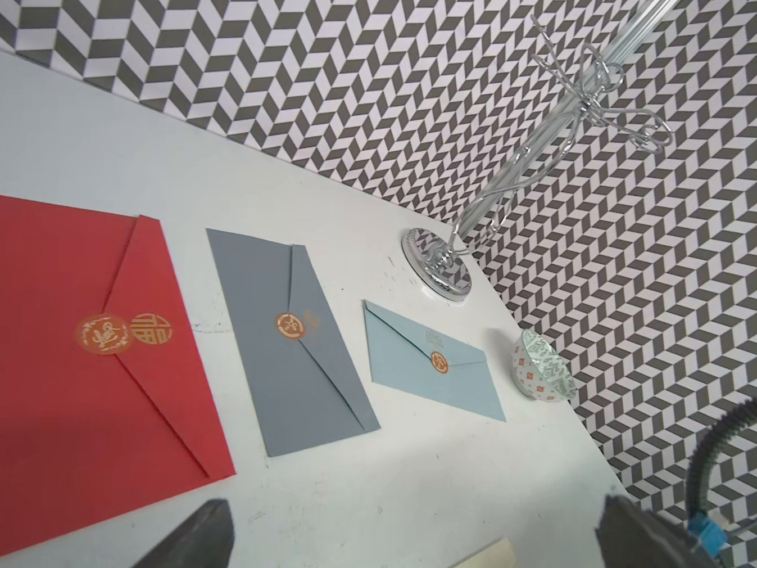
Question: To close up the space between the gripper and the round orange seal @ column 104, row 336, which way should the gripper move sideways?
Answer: left

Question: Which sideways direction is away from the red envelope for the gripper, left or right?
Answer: right

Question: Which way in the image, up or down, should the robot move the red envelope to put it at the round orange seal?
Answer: up

